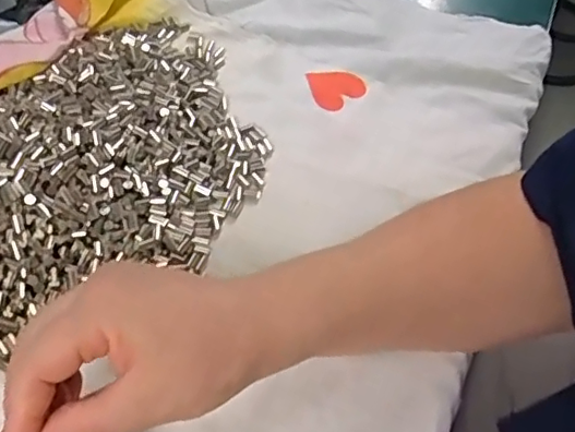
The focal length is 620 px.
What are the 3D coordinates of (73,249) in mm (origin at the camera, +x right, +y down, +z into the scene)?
(-125, 19, 359)

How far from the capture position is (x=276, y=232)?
0.397m

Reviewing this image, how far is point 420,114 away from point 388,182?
7.4cm

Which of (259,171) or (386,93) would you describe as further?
(386,93)

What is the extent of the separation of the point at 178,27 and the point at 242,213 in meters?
0.190

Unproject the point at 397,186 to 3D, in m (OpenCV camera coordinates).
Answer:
(0.074, -0.021, 0.424)

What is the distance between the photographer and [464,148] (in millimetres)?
449

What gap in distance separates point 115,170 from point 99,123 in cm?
3.7

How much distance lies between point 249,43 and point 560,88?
132.5 centimetres

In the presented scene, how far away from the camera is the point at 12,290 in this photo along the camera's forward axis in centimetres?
34.3

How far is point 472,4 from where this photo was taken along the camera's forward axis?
53.7cm

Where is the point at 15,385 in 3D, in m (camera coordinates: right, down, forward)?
(-0.106, 0.065, 0.245)

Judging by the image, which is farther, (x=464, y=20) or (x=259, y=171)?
(x=464, y=20)

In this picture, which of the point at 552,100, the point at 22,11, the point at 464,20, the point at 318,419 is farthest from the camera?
the point at 552,100

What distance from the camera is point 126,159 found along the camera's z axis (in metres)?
0.392

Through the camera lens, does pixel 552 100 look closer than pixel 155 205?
No

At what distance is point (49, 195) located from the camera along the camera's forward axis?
0.363m

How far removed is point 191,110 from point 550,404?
323 millimetres

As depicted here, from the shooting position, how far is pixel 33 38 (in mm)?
434

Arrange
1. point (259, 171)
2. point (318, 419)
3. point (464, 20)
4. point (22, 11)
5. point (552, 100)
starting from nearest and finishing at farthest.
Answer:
point (318, 419), point (259, 171), point (22, 11), point (464, 20), point (552, 100)

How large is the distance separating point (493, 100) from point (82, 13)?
0.327 metres

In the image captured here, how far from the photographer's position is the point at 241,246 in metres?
0.389

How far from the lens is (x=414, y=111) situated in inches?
18.27
